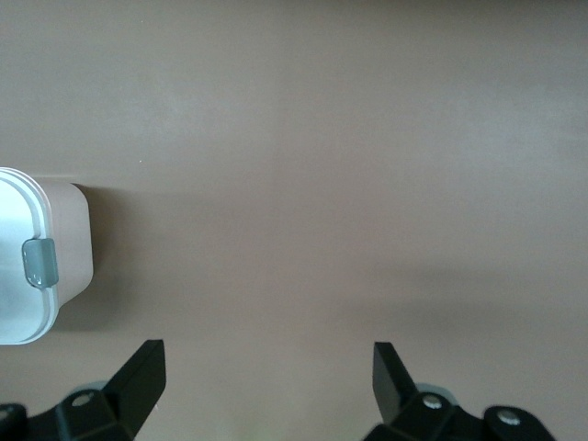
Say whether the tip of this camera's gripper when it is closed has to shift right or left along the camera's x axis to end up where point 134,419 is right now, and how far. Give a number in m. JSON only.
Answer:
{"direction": "left", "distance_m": 0.045}

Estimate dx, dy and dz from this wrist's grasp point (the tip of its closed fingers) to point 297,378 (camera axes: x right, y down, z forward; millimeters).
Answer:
(12, 224, 477)

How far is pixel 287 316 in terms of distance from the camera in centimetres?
62.4

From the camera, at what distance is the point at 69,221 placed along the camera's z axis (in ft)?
1.70

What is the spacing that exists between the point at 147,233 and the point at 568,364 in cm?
77.7

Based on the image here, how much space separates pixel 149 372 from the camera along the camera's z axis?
13.8 centimetres

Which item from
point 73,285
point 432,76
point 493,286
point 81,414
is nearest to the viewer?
point 81,414

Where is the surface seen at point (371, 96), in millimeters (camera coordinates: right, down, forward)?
(121, -203, 570)

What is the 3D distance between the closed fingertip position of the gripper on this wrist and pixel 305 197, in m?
0.44

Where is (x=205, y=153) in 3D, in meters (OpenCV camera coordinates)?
(-0.150, -0.112, 0.586)

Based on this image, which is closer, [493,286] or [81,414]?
[81,414]

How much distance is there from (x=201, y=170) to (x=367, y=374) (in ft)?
1.52

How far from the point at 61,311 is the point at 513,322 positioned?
2.630ft

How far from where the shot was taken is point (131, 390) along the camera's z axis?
121mm

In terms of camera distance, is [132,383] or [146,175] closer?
[132,383]

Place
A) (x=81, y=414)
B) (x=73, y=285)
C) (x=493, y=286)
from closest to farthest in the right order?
(x=81, y=414), (x=73, y=285), (x=493, y=286)

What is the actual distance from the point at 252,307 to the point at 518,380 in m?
0.50

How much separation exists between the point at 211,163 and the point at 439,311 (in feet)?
1.53

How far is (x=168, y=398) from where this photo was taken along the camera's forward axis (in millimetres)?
650

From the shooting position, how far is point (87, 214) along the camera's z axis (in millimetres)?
588

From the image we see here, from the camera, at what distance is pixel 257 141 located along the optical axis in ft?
1.91

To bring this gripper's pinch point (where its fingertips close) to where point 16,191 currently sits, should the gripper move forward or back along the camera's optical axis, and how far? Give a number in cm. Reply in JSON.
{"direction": "forward", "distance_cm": 26.9}

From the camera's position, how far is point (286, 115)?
57.6 cm

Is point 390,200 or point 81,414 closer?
point 81,414

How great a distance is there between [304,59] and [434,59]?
206 millimetres

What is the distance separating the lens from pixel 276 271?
61.3cm

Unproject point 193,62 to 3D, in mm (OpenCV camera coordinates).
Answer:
(-165, -256, 566)
